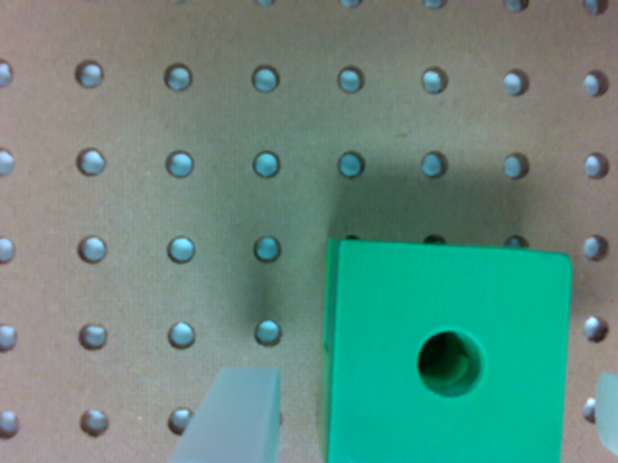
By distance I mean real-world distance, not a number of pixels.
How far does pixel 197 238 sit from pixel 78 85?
55 millimetres

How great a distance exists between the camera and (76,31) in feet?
0.554

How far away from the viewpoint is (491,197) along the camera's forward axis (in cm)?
17.8

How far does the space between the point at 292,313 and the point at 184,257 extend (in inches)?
1.41

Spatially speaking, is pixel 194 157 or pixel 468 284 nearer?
pixel 468 284

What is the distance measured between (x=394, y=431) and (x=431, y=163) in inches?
3.11

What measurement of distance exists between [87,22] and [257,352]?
4.18 inches

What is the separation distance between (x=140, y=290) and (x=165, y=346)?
1.8 cm

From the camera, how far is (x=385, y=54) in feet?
0.575

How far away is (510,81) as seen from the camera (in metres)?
0.179

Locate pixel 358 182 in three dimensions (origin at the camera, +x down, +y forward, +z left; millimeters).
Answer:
(-14, 175, -14)

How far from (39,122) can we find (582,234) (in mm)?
162

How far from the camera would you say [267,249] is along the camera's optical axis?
0.175 m

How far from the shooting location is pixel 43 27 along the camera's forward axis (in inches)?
6.63

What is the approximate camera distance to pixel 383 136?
17.6 centimetres

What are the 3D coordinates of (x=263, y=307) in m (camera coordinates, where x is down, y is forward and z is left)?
(0.023, 0.174, 0.014)

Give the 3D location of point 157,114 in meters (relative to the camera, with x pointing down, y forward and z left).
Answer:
(-0.033, 0.171, 0.044)

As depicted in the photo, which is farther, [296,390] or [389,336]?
[296,390]

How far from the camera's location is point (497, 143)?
178 mm

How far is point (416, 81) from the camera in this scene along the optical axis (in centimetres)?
17.6

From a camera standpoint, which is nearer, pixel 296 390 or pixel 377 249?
pixel 377 249
